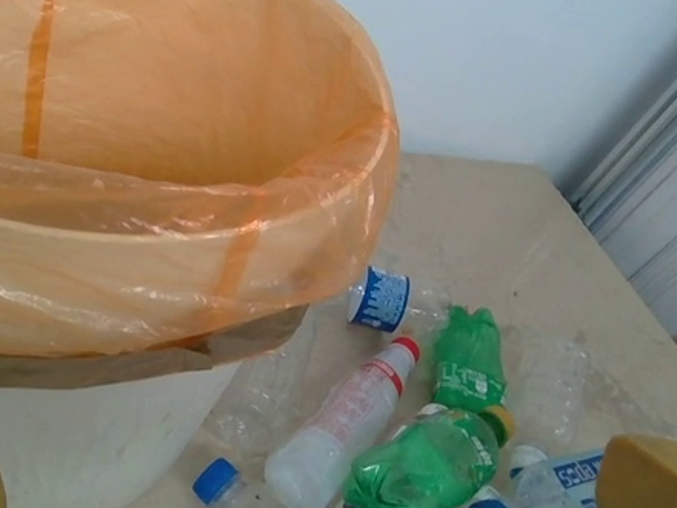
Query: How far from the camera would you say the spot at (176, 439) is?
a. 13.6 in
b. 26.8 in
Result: a
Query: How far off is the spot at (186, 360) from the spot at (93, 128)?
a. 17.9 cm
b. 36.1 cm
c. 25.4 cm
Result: c
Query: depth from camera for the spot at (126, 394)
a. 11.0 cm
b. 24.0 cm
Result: b
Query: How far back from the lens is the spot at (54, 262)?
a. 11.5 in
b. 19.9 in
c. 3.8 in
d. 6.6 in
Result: d
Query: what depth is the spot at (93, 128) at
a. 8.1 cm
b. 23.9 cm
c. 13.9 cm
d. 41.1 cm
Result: d
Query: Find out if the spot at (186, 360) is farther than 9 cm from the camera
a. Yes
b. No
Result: a
